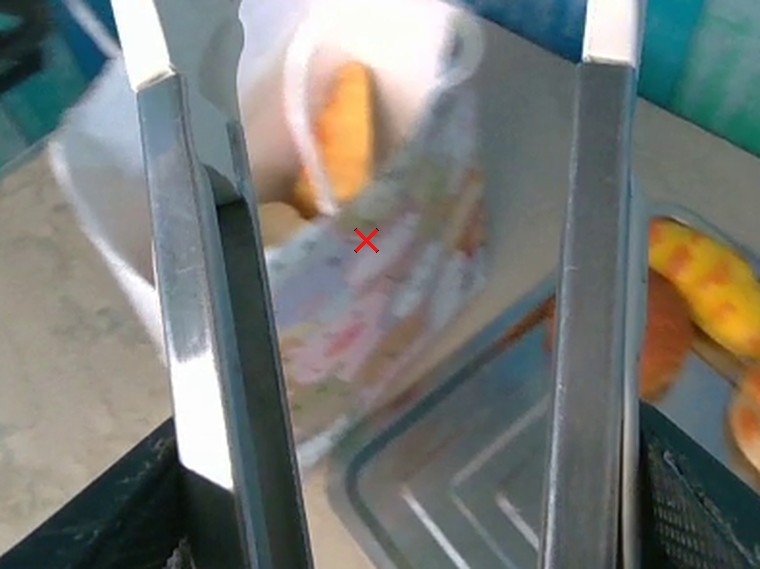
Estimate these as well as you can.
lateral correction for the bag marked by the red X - Left: 0.8 inches
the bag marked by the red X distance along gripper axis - 8.4 inches
